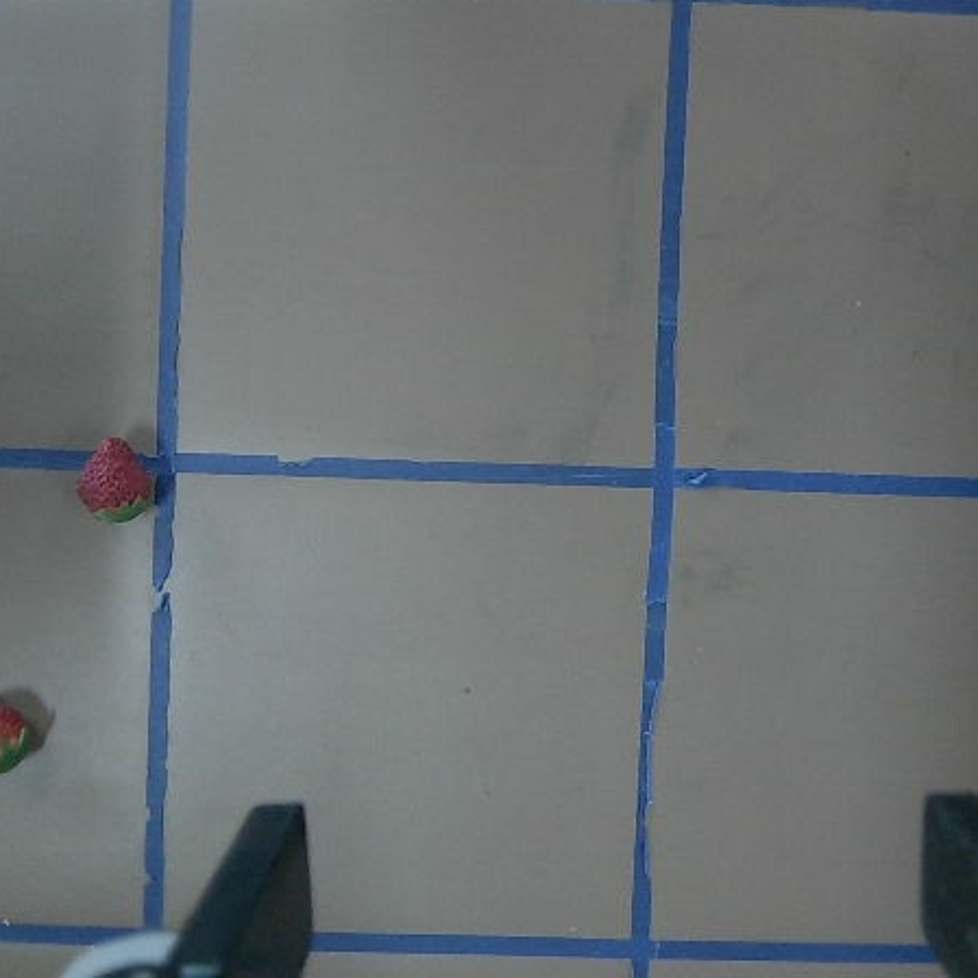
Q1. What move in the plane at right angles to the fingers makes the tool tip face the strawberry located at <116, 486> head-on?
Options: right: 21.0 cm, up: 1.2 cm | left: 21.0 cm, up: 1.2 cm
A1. left: 21.0 cm, up: 1.2 cm

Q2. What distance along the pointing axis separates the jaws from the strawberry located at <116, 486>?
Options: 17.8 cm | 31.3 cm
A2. 31.3 cm

